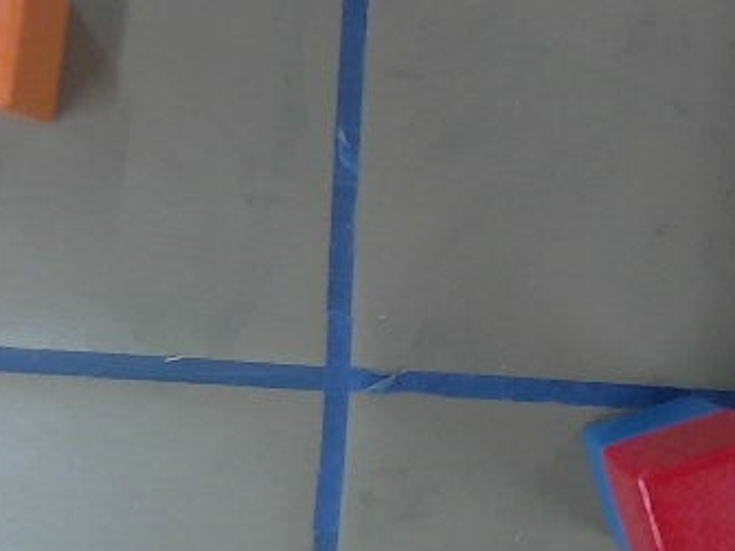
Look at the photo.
- Between the spot at (628, 527) and the spot at (275, 71), what's the distance? Use inches.
- About 8.5 inches.
- Please tell me the depth of the spot at (275, 71) as seen from the camera. Use inches.
- Maybe 15.7 inches.
- I want to know how far the spot at (3, 18) is from the camera. Use inches.
- 13.7 inches from the camera.
- Tell me the distance from the viewpoint to the spot at (479, 488). Use inches.
- Its depth is about 15.9 inches.
- What's the z-distance of the spot at (628, 527) from the camera? Use inches.
- The depth is 13.9 inches.
